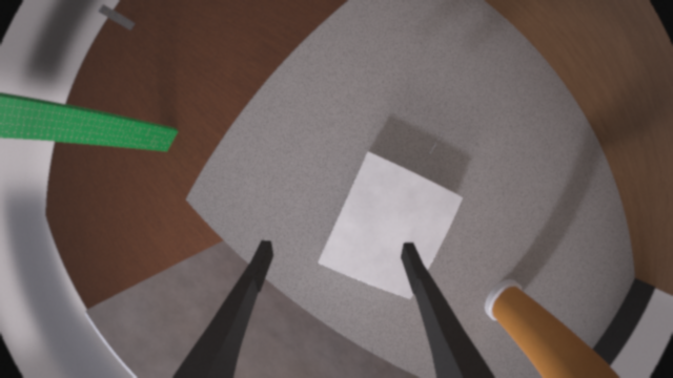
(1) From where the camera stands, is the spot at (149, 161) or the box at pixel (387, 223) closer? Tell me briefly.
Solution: The box at pixel (387, 223), I think.
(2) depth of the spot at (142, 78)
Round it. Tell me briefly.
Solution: Close to 1.37 m.
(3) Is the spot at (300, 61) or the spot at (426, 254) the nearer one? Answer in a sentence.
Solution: The spot at (426, 254) is closest.
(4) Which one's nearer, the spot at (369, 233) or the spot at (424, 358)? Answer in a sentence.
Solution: The spot at (369, 233) is nearer.
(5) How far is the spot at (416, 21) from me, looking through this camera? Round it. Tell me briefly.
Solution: Roughly 0.33 m.
